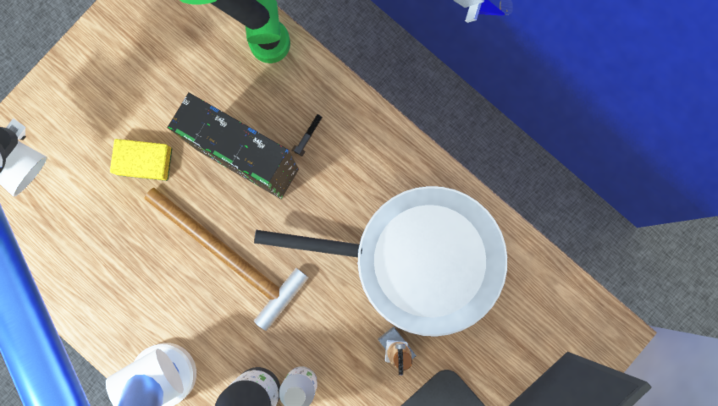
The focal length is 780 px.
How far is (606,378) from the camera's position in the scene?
3.035 feet

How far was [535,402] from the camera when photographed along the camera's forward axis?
1049mm

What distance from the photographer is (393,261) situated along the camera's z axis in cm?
128.3

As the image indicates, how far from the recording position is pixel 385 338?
1238 millimetres

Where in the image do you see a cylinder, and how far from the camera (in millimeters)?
[405, 360], 1133 millimeters

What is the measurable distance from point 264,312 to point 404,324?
22.6 cm

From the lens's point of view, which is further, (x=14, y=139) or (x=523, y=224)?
(x=523, y=224)

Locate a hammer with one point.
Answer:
(233, 260)

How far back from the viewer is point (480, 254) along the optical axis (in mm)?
1285

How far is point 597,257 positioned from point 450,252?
79.0cm

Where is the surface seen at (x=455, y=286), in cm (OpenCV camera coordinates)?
(16.0, 13.8, 128.0)

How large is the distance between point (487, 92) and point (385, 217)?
0.762m

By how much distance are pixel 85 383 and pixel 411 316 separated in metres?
1.018

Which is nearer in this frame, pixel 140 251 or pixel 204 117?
pixel 204 117

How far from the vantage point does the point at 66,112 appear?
1.304 m

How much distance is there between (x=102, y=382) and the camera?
190.0 cm

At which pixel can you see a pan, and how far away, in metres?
(422, 260), 1.284 metres

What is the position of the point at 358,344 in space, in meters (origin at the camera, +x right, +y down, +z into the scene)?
(-0.001, 0.233, 1.275)

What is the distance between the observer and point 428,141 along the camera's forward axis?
1.305m

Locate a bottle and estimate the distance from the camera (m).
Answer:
(298, 387), 1.124 m
